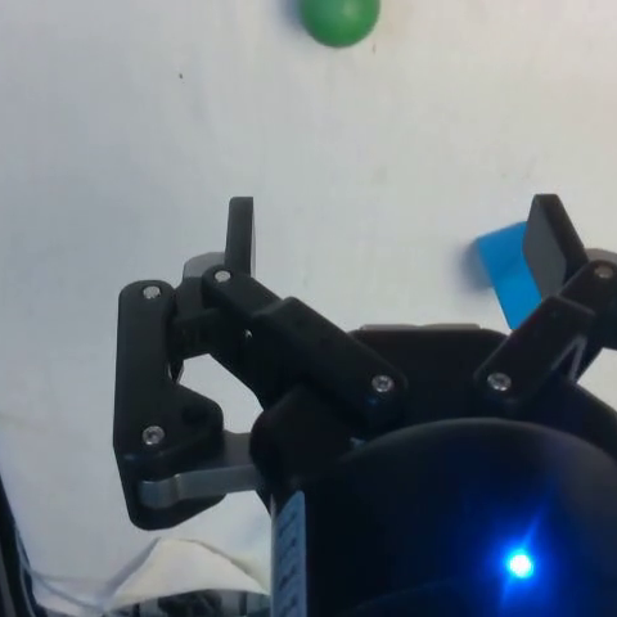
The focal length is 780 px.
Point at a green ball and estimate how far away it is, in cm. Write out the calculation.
Pixel: (336, 22)
Opposite edges: (304, 23), (374, 23)
Span in pixels = 374 - 304 = 70 px
Physical span: about 3.7 cm
Distance from the camera = focal length * physical span / span in pixels = 780 * 3.7 / 70 = 41.2 cm
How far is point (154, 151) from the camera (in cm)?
49.3
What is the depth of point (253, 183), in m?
0.51
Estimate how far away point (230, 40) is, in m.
0.45
